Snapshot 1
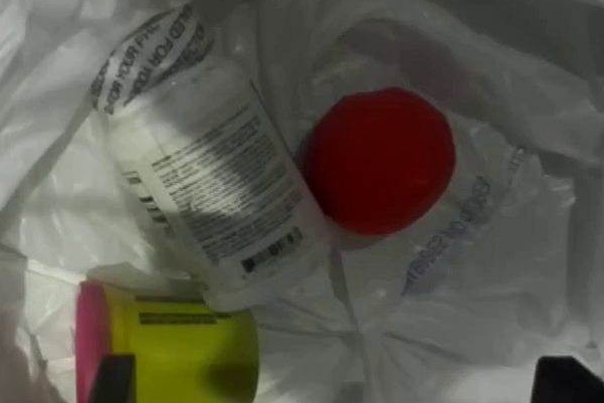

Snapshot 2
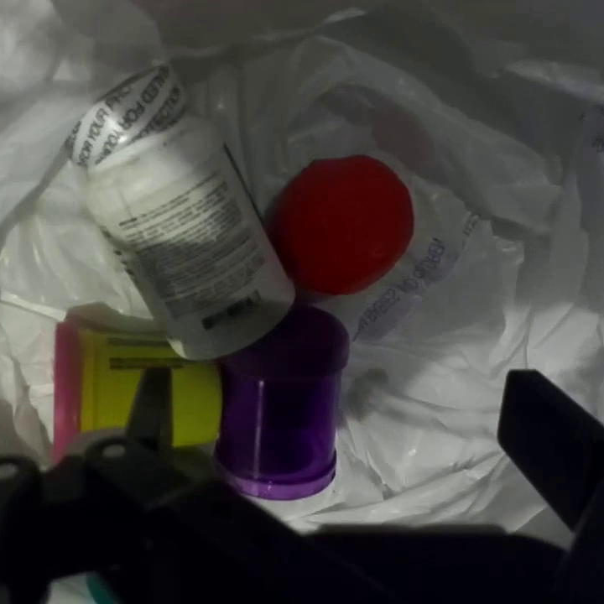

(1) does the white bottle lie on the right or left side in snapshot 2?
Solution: left
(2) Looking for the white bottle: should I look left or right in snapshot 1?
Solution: left
